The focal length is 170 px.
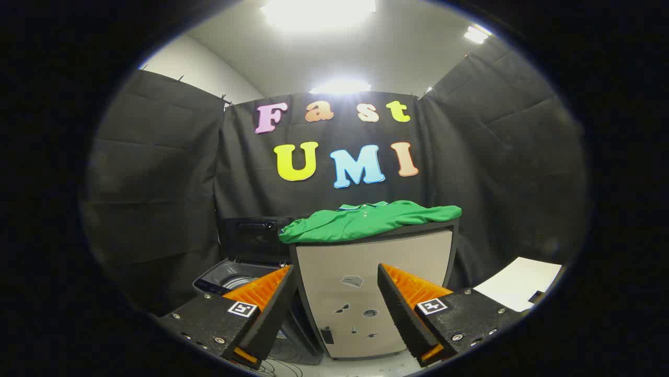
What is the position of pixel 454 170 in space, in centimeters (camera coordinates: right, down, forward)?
(77.0, -19.0, 94.4)

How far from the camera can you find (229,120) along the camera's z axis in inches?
42.77

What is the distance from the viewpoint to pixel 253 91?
192.2 centimetres

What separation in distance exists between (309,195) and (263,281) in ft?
3.446

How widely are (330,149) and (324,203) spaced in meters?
0.446

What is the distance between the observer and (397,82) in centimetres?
211.9

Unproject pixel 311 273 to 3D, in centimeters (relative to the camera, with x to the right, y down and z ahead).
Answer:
(-6.4, 20.9, 35.9)

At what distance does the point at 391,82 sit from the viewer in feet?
7.034

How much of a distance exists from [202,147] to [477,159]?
6.004 ft

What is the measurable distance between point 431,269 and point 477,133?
3.213ft

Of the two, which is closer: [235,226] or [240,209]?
[235,226]

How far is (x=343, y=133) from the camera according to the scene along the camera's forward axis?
1.197m

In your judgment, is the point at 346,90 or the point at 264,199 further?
the point at 346,90

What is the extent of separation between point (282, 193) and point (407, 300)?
113.3cm

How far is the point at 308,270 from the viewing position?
1.176 ft

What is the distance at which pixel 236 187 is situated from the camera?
1.042m

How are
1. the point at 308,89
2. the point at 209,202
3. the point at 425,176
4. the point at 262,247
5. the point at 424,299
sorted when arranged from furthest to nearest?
the point at 308,89 > the point at 425,176 > the point at 209,202 > the point at 262,247 > the point at 424,299

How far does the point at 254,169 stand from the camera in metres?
1.102

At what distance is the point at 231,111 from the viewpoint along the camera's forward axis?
1.106 m

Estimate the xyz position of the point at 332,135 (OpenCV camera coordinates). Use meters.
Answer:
(-0.053, -0.511, 1.203)

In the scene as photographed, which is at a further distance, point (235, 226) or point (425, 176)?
point (425, 176)

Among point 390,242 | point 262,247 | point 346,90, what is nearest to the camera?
point 390,242

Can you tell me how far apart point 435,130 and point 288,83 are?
242.8 centimetres
